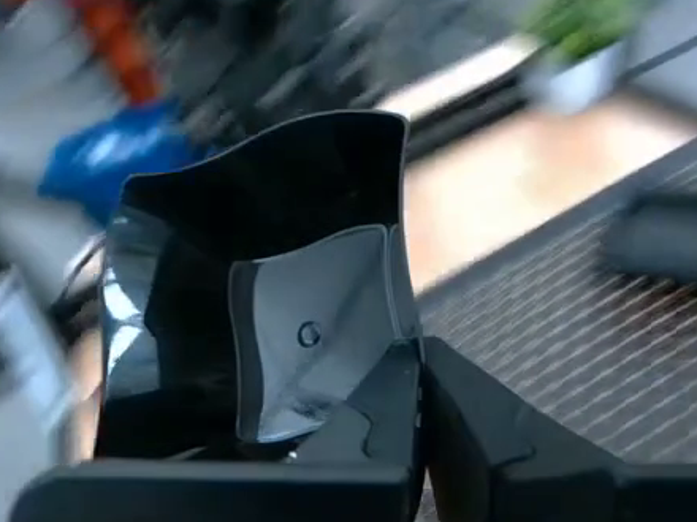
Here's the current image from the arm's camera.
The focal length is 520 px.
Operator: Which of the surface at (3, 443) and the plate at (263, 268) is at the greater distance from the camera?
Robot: The surface at (3, 443).
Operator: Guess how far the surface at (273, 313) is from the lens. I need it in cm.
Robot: 14.9 cm.
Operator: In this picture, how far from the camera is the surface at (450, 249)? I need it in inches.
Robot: 20.8 in.
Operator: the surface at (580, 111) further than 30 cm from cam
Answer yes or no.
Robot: Yes.
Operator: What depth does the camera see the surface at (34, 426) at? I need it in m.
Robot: 0.515 m.
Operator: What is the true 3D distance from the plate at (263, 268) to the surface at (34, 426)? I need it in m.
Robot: 0.495 m.
